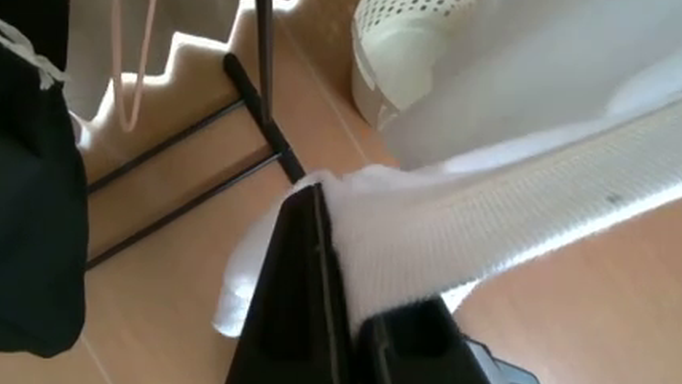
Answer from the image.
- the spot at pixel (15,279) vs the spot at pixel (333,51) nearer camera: the spot at pixel (15,279)
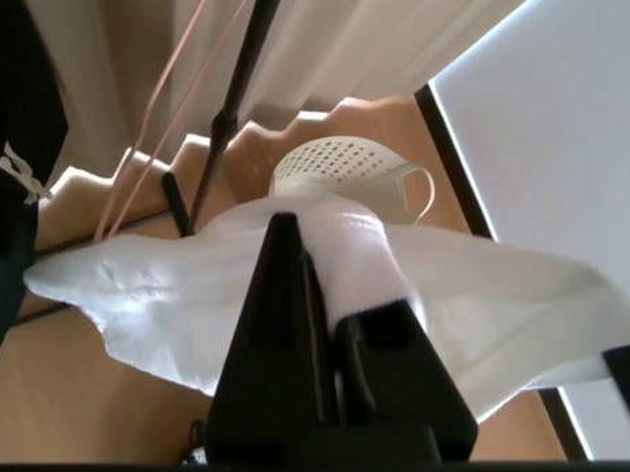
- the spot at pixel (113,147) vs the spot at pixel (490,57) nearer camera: the spot at pixel (113,147)
